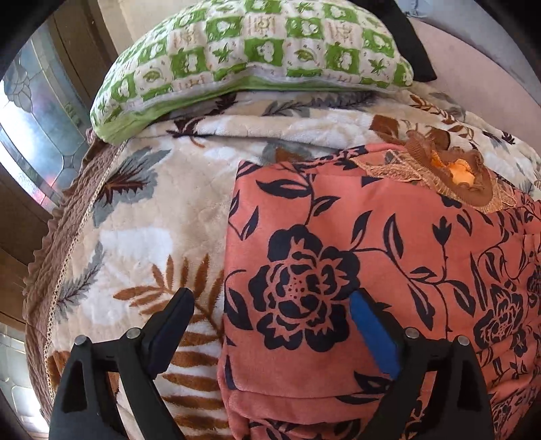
distance camera to the point at (232, 68)	192 mm.
nearest pick (the point at (220, 125), the point at (203, 383))	The point at (203, 383).
depth order the point at (324, 91) vs the point at (181, 202) - farther	The point at (324, 91).
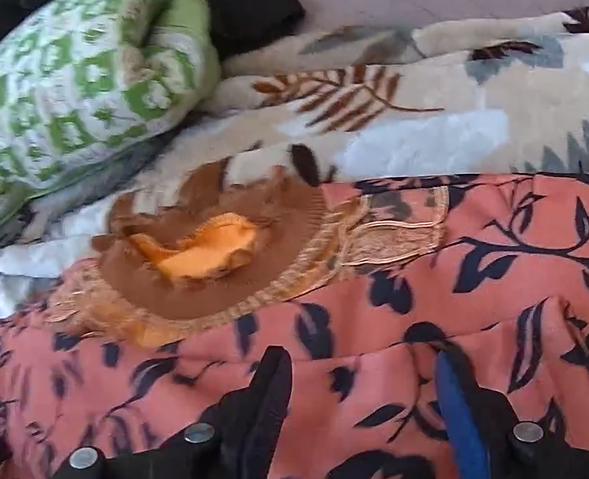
distance camera to the point at (256, 222)	240 mm.
nearest pick (the point at (457, 304), the point at (60, 401))	The point at (457, 304).
depth order the point at (498, 102) vs the point at (334, 114) - farther	The point at (334, 114).
